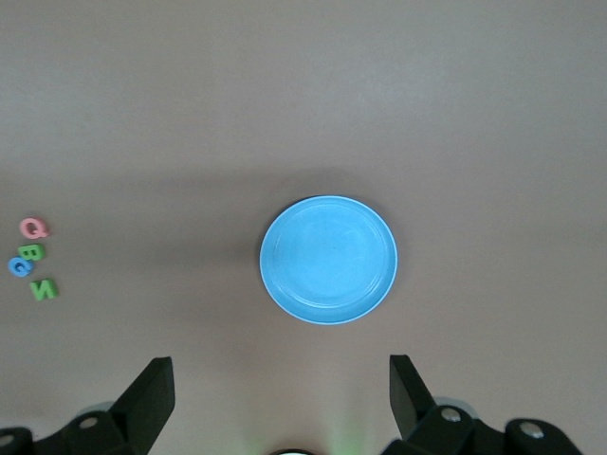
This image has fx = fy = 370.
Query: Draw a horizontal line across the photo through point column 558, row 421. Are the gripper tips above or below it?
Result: above
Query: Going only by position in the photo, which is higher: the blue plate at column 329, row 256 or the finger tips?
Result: the blue plate at column 329, row 256
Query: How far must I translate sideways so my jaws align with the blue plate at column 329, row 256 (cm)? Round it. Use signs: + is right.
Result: +5
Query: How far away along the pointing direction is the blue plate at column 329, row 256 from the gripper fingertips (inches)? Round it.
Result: 15
